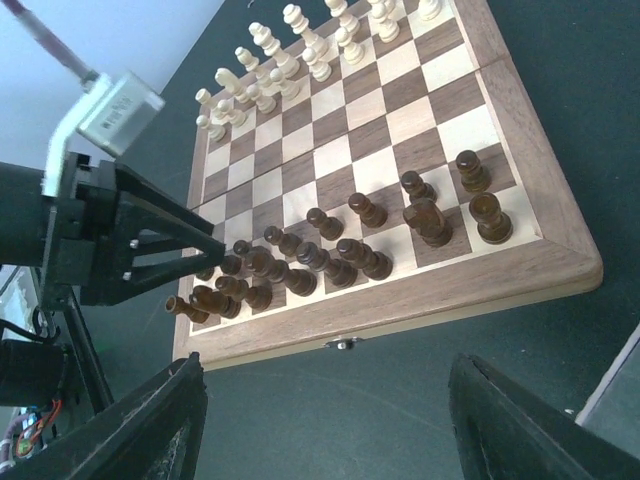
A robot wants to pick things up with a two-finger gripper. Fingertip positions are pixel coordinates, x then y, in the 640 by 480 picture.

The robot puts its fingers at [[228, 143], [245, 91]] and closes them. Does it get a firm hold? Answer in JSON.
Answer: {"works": false, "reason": "blocked"}

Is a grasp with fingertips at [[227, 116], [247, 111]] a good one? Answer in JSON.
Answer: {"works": true}

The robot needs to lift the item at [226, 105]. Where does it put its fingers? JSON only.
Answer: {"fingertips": [[233, 130], [239, 103]]}

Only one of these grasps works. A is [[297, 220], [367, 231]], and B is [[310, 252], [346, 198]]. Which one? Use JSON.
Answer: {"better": "B", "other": "blocked"}

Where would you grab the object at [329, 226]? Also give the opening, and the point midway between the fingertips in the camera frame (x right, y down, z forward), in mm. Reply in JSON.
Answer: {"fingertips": [[309, 230], [349, 222]], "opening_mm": 30, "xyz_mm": [8, -9, 253]}

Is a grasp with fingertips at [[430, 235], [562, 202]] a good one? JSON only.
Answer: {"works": false, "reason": "blocked"}

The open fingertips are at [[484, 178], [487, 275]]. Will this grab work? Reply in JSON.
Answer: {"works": true}

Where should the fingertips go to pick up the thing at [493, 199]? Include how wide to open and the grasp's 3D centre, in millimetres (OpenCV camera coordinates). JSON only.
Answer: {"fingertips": [[492, 176], [507, 273]], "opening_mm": 53, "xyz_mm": [91, -9, 191]}

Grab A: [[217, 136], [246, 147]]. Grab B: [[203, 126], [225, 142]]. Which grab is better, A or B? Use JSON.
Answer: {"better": "B", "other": "finger_hits_object"}

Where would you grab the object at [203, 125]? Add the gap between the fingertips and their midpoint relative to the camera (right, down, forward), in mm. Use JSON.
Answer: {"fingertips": [[210, 148], [221, 116]], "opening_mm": 36, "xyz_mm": [-95, -104, 372]}

